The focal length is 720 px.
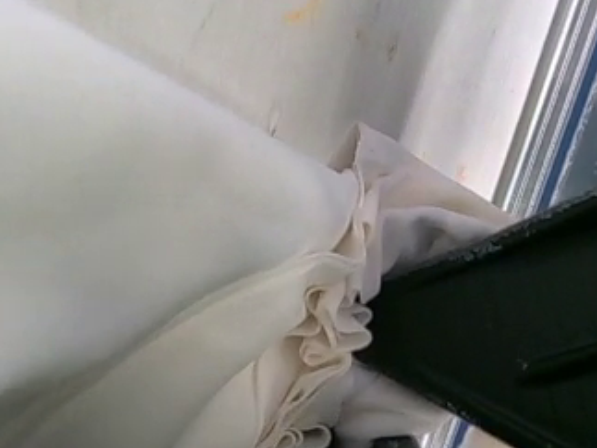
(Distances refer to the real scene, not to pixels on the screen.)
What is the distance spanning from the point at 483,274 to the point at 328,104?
0.038m

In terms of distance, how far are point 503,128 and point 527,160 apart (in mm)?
39

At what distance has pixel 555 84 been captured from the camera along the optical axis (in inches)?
9.56

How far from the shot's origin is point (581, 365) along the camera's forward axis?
105 mm

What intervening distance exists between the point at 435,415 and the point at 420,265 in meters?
0.029

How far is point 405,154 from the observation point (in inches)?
5.01

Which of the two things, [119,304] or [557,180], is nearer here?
[119,304]

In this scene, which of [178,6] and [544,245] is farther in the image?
[544,245]

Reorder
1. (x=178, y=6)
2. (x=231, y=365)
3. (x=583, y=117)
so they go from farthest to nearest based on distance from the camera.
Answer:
1. (x=583, y=117)
2. (x=231, y=365)
3. (x=178, y=6)

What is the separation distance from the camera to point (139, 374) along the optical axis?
8.8 cm

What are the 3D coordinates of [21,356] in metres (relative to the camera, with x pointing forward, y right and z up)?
(0.070, -0.026, -0.012)

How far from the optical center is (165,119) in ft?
0.252

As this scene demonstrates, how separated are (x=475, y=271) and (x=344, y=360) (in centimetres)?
2.7

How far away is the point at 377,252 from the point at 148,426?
0.168 feet

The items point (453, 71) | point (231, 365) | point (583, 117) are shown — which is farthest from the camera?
point (583, 117)

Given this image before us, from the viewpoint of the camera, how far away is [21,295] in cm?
6.9

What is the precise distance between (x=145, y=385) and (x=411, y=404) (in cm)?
5.8

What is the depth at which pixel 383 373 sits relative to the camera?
0.420 ft

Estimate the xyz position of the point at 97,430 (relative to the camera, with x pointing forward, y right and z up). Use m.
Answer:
(0.084, -0.023, -0.024)

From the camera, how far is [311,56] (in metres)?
0.100

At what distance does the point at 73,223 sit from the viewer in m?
0.072

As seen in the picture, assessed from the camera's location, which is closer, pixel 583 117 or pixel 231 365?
pixel 231 365

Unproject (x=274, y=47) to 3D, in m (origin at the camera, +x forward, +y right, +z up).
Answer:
(0.091, -0.003, 0.021)
